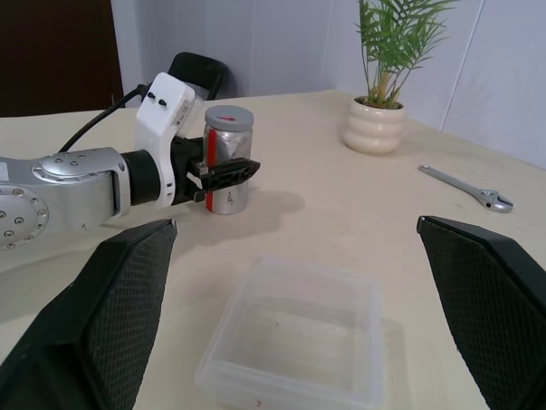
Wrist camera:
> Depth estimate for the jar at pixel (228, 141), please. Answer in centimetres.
About 33.6 centimetres.
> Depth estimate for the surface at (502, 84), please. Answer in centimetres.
About 62.8 centimetres.
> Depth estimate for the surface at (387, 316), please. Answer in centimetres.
About 27.4 centimetres.
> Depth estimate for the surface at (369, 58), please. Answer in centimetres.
About 54.9 centimetres.
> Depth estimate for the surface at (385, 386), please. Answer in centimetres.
About 22.1 centimetres.
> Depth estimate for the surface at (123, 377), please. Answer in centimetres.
About 6.7 centimetres.
